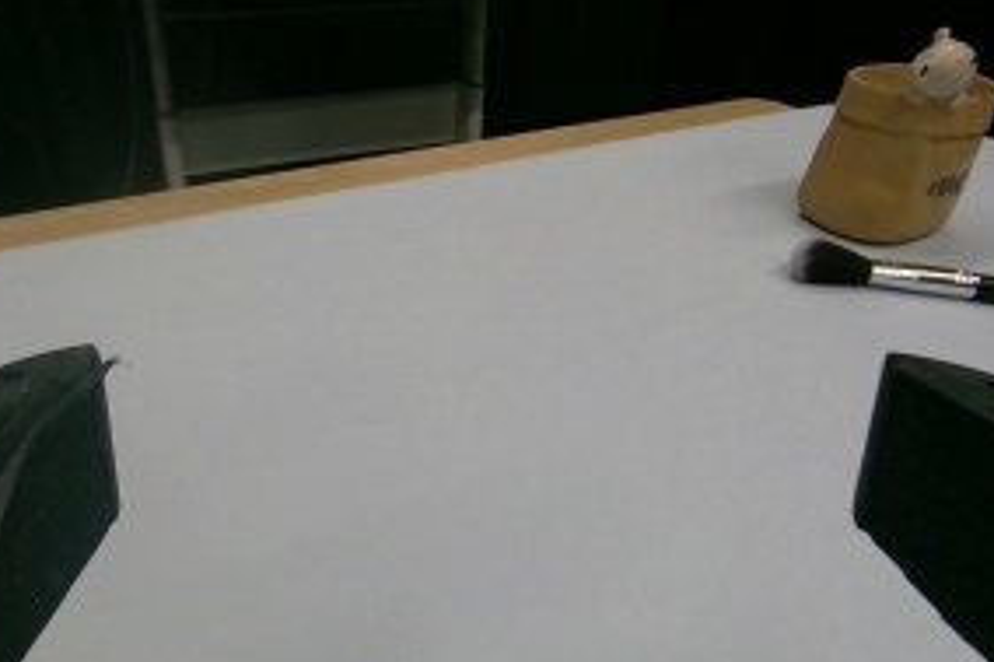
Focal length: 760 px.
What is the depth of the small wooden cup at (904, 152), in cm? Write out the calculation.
Real size ≈ 7.0 cm
Edges: (832, 121), (963, 178)
Size in pixels = √((963 - 832)² + (178 - 121)²) = 143 px
Depth = focal length · real size / size in pixels = 760 · 7.0 / 143 = 37.2 cm
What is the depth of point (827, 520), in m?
0.234
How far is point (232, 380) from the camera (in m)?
0.292
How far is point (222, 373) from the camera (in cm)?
29.6
